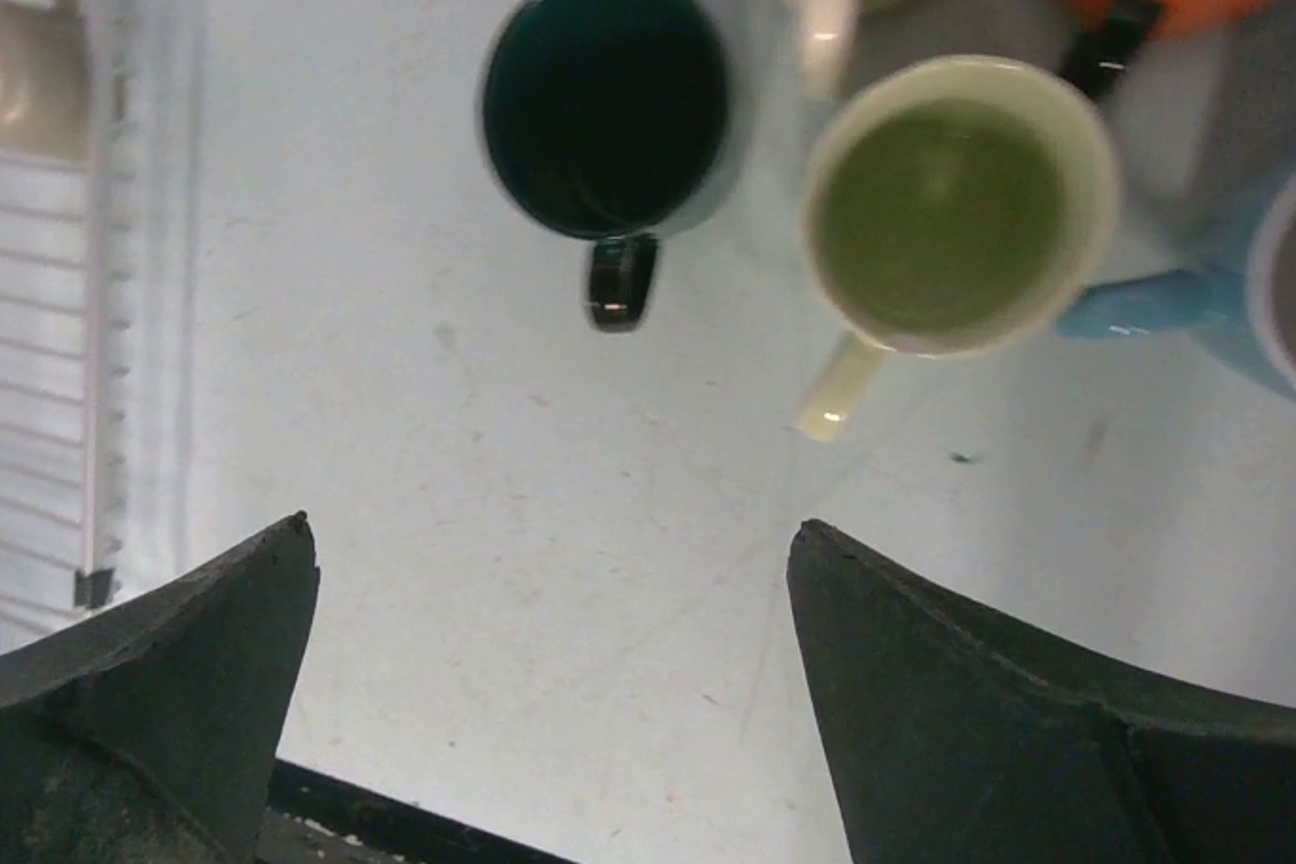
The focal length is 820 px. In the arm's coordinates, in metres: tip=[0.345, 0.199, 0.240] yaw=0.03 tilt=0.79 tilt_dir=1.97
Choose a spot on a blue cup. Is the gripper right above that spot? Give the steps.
Blue cup: at (1266, 288)
Going straight down, the gripper lands at: (729, 396)
Error right in the image ≈ 0.151 m
Error up in the image ≈ 0.045 m
Image right, in the arm's axes = (cos(yaw), sin(yaw)) = (cos(0.03), sin(0.03)) = (1.000, 0.030)
Image up, in the arm's axes = (-sin(yaw), cos(yaw)) = (-0.030, 1.000)
Move = error right · image right + error up · image up = 0.151 · (1.000, 0.030) + 0.045 · (-0.030, 1.000) = (0.150, 0.050) m
Target = tip + move = (0.345, 0.199) + (0.150, 0.050) = (0.495, 0.249) m
Distance to move = √(0.150² + 0.050²) = 0.158 m
Lined up (within 0.02 m)? 0.158 ≥ 0.02, so no
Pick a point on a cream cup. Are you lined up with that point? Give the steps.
Cream cup: at (952, 207)
Going straight down, the gripper lands at: (729, 396)
Error right in the image ≈ 0.084 m
Error up in the image ≈ 0.078 m
Image right, in the arm's axes = (cos(yaw), sin(yaw)) = (cos(0.03), sin(0.03)) = (1.000, 0.030)
Image up, in the arm's axes = (-sin(yaw), cos(yaw)) = (-0.030, 1.000)
Move = error right · image right + error up · image up = 0.084 · (1.000, 0.030) + 0.078 · (-0.030, 1.000) = (0.082, 0.081) m
Target = tip + move = (0.345, 0.199) + (0.082, 0.081) = (0.427, 0.280) m
Distance to move = √(0.082² + 0.081²) = 0.115 m
Lined up (within 0.02 m)? 0.115 ≥ 0.02, so no
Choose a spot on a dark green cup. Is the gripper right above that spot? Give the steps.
Dark green cup: at (609, 101)
Going straight down, the gripper lands at: (729, 396)
Error right in the image ≈ -0.053 m
Error up in the image ≈ 0.126 m
Image right, in the arm's axes = (cos(yaw), sin(yaw)) = (cos(0.03), sin(0.03)) = (1.000, 0.030)
Image up, in the arm's axes = (-sin(yaw), cos(yaw)) = (-0.030, 1.000)
Move = error right · image right + error up · image up = -0.053 · (1.000, 0.030) + 0.126 · (-0.030, 1.000) = (-0.057, 0.124) m
Target = tip + move = (0.345, 0.199) + (-0.057, 0.124) = (0.288, 0.323) m
Distance to move = √((-0.057)² + 0.124²) = 0.136 m
Lined up (within 0.02 m)? 0.136 ≥ 0.02, so no
